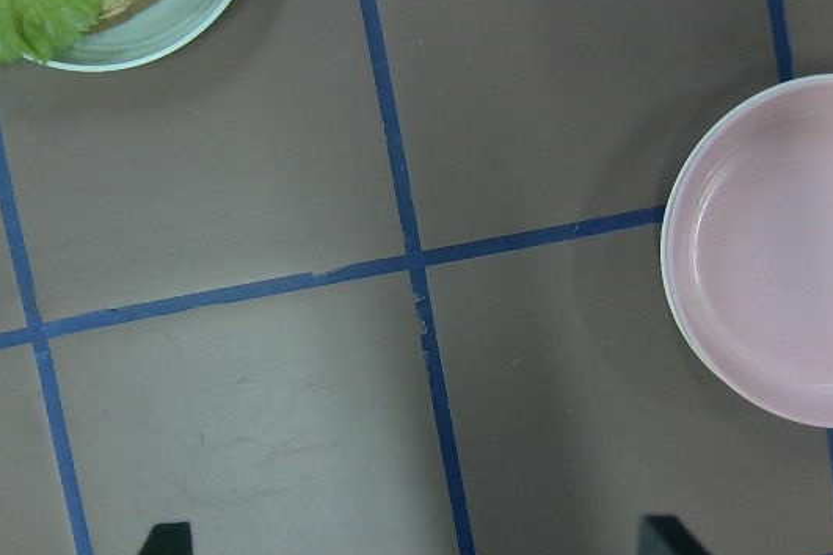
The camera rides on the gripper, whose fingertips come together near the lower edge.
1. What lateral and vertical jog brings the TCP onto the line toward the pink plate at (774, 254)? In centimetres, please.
right: 24.1 cm; up: 3.7 cm
